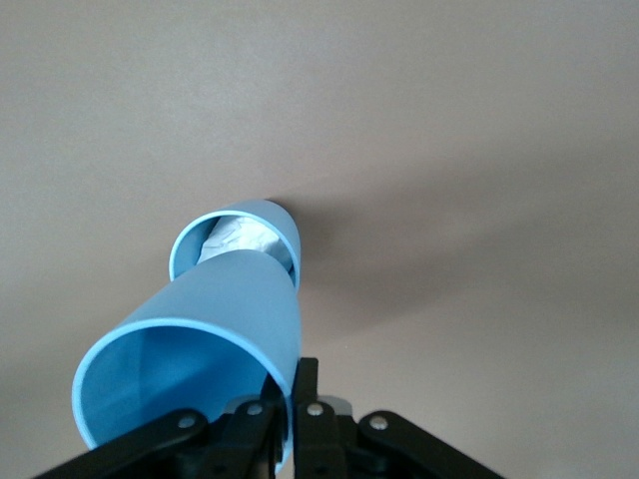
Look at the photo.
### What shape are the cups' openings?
Round

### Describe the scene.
A black gripper holds a light blue cup by its rim over a plain greyish surface. Just beyond it is another light blue cup with something silvery and crinkled inside. Soft shadows stretch across the surface to the right.

### How far does point x=70, y=35 lie from the point of view of this shot, in inches? Leave out the unit.
11.7

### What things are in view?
Two blue cups, crinkled silvery material, a black gripper, a plain surface

### Please compute the straight-line distance between the held cup located at x=205, y=344 and point x=69, y=400. Give it in inches. Leave out the unit.
11.2

### From this vantage point, how far off is point x=114, y=375, in inches? Leave out the unit.
5.9

